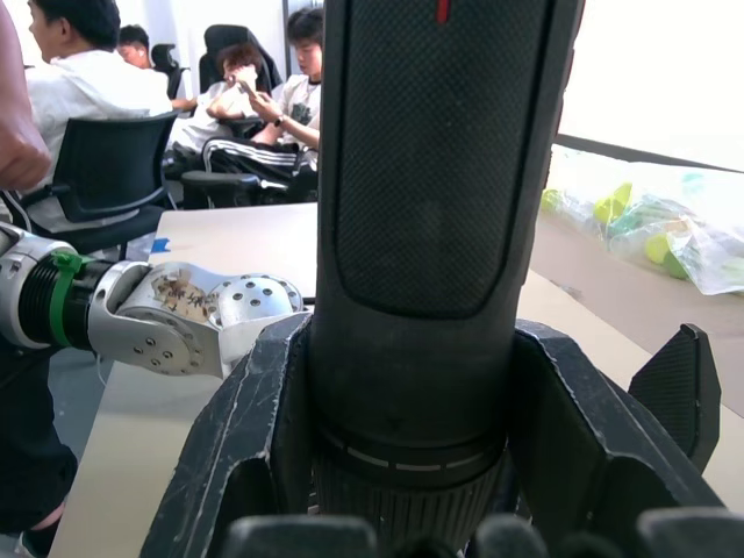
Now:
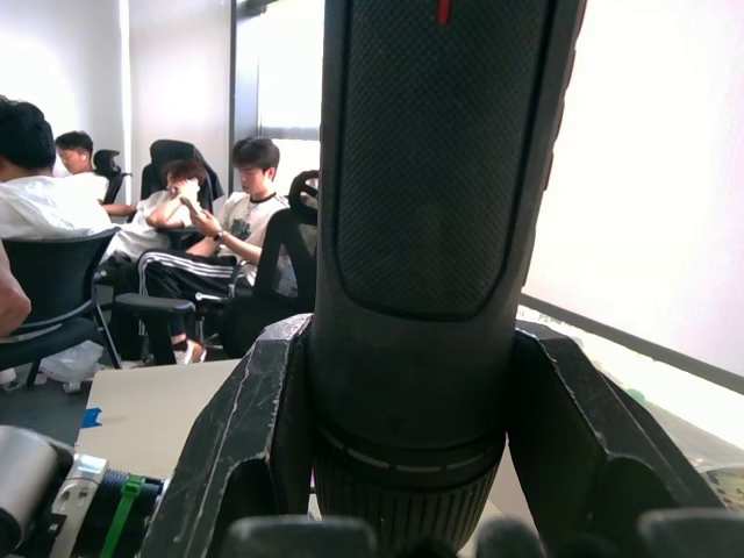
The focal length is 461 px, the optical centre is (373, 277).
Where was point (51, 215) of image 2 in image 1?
[112, 94]
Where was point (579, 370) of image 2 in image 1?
on the gripper
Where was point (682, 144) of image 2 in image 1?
out of view
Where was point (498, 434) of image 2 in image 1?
on the gripper
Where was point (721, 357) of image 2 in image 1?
out of view
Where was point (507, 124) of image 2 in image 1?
on the gripper
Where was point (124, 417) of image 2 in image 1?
[193, 246]
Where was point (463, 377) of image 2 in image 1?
on the gripper
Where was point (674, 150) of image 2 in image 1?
out of view
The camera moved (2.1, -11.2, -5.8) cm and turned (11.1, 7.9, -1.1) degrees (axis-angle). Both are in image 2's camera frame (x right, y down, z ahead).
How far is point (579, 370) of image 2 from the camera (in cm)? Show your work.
In image 1: it moves with the camera, so can't triangulate
Depth ≈ 6.8 cm
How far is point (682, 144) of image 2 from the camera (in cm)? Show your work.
In image 1: out of view, so can't triangulate
Depth ≈ 82.3 cm
